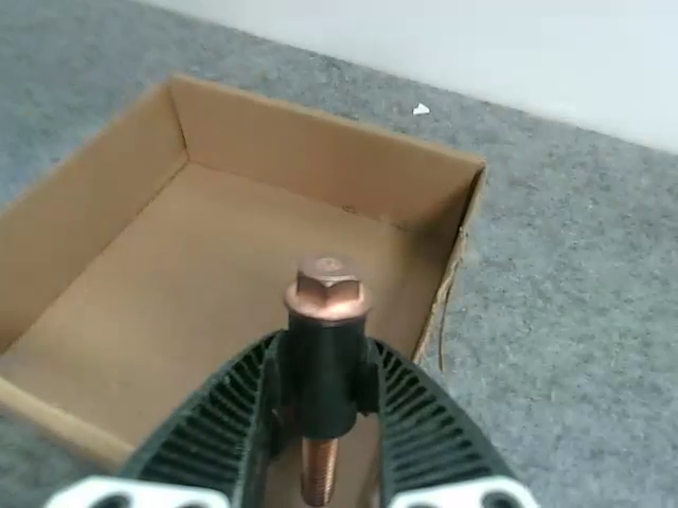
**Question:** How far into the scene is pixel x=196, y=118, counting from the camera? Tell me briefly.
**Answer:** Its depth is about 0.232 metres.

**Question:** How much more depth does pixel x=443, y=347 have than pixel x=292, y=442? Tell me briefly.
**Answer:** Something like 0.030 metres.

**Question:** Is pixel x=161, y=460 in front of pixel x=588, y=135, as seen from the camera?
**Answer:** Yes

**Question:** Pixel x=536, y=384 — depth? Tell me briefly.
**Answer:** It's about 0.187 metres away.

